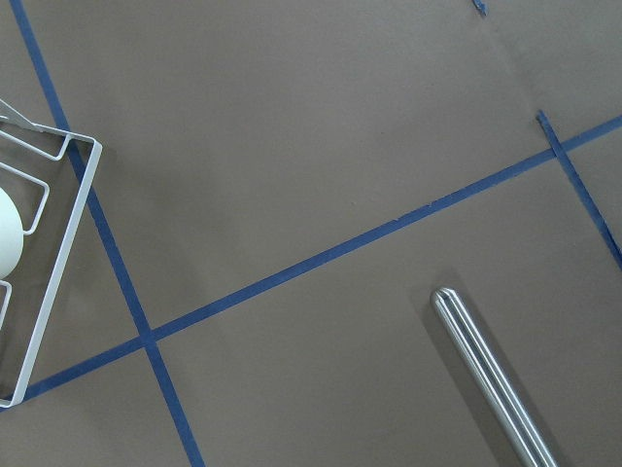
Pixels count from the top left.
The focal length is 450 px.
distance from camera to the point at (520, 180) - 0.411 m
the point at (282, 38) distance to camera - 0.426 m
distance camera to the point at (577, 337) - 0.389 m
the point at (208, 384) depth value - 0.372 m
straight-line distance the point at (323, 336) to the point at (282, 38) - 0.277 m
camera range to the point at (544, 447) - 0.368 m
distance from camera to the point at (323, 336) - 0.382 m
sensor-to-point at (393, 284) distance - 0.391 m
